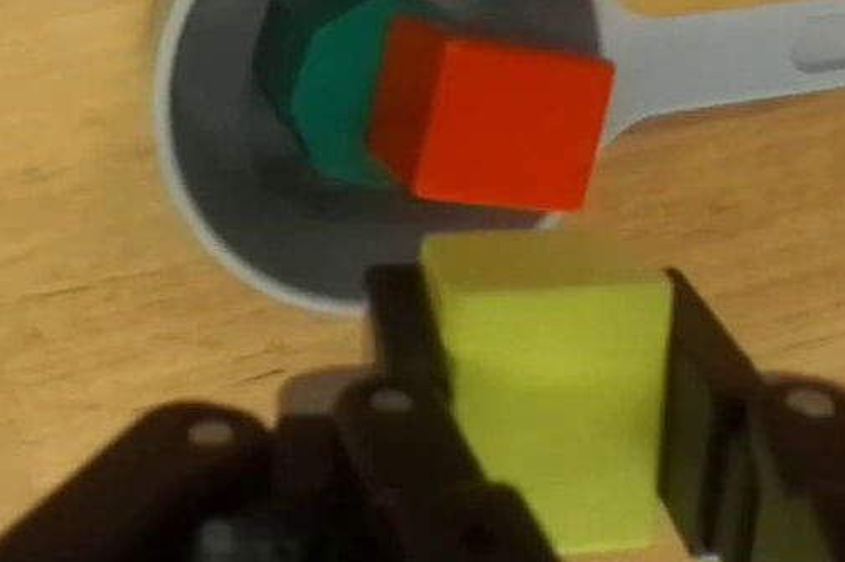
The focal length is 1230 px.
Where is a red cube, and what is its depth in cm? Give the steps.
Location: (492, 105)
Edge pixels: (376, 98), (599, 146)
Size in pixels = √((599 - 376)² + (146 - 98)²) = 228 px
Real size ≈ 4.2 cm
Depth = focal length × real size / size in pixels = 1230 × 4.2 / 228 = 22.7 cm
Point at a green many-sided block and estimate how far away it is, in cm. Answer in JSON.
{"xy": [329, 17], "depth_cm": 23.8}
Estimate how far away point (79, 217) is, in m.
0.282
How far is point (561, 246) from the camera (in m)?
0.168
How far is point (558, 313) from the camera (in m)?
0.149
